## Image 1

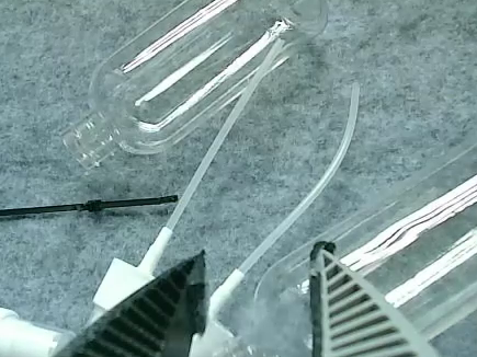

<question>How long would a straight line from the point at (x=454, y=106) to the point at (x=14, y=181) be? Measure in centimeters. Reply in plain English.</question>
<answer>Roughly 17.9 cm in a straight line.</answer>
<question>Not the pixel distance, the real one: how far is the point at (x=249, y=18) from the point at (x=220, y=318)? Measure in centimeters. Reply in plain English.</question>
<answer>Close to 13.4 cm.</answer>
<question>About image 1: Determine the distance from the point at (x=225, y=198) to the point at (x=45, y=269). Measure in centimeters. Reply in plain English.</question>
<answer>It's about 7.5 cm.</answer>
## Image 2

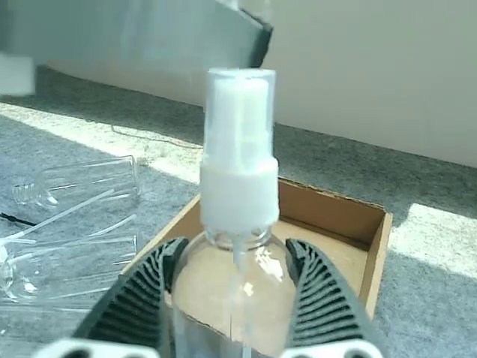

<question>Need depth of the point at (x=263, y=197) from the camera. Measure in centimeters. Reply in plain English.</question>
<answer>I'd estimate 9.3 cm.</answer>
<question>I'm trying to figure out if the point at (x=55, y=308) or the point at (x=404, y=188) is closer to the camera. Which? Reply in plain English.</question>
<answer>That would be the point at (x=55, y=308).</answer>
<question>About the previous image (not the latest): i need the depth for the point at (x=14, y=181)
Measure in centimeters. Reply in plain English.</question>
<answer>Maybe 20.8 cm.</answer>
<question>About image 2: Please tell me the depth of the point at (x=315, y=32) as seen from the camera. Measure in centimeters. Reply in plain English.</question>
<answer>Estimated at 41.2 cm.</answer>
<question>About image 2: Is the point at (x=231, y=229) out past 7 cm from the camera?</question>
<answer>Yep</answer>
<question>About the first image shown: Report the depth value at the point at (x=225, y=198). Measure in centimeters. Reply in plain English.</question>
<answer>That's 18.9 cm.</answer>
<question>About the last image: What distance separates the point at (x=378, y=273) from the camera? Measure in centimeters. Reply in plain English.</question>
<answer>Looks like 22.6 cm.</answer>
